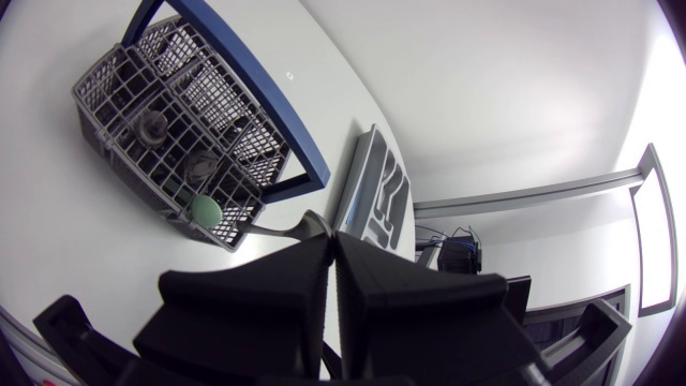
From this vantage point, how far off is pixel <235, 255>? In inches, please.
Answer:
12.9 inches
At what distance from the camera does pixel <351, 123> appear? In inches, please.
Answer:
26.0 inches
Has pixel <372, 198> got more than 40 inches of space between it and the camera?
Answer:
no
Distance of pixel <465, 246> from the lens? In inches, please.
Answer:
47.7 inches
